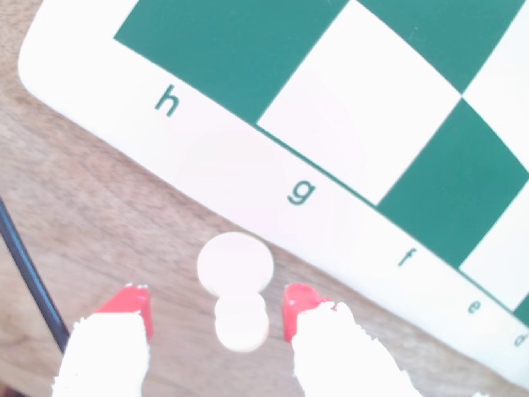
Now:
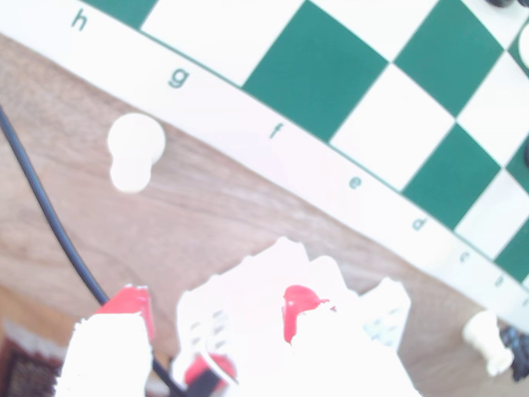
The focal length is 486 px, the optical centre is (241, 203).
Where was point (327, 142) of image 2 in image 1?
[457, 267]
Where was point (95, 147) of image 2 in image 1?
[176, 269]
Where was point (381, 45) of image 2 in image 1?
[525, 156]
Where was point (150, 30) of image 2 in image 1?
[268, 126]
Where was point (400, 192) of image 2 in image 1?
[512, 311]
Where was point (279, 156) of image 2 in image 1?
[404, 285]
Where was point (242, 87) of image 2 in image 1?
[377, 206]
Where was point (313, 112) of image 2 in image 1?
[449, 235]
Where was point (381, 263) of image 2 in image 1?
[476, 380]
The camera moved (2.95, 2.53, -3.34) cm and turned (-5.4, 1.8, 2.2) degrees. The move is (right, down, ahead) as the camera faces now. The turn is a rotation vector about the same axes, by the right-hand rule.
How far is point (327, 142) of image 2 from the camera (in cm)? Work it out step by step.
Same point in image 1: (457, 267)
Lens distortion: too large to triangulate
Depth by eye ≈ 16.3 cm
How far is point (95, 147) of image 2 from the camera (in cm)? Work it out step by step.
Same point in image 1: (176, 269)
Lens distortion: too large to triangulate
Depth by eye ≈ 15.6 cm
